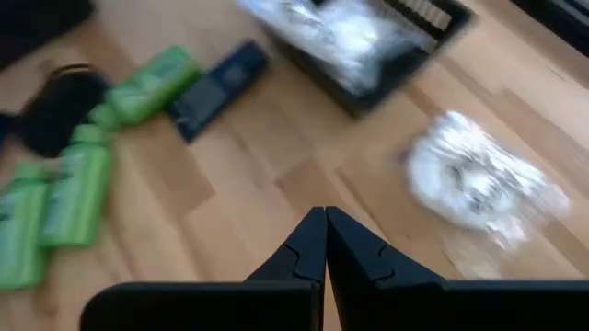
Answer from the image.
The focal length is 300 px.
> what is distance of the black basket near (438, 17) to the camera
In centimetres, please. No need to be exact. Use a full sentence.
Relative to the camera, the black basket near (438, 17) sits at a depth of 23 cm.
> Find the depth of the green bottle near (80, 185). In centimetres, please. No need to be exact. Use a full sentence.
In camera coordinates, the green bottle near (80, 185) has a depth of 23 cm.
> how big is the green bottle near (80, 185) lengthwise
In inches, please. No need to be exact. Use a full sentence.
The estimate for the length of the green bottle near (80, 185) is 4 in.
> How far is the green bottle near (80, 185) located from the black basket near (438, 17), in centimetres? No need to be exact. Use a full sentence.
The green bottle near (80, 185) and the black basket near (438, 17) are 31 cm apart.
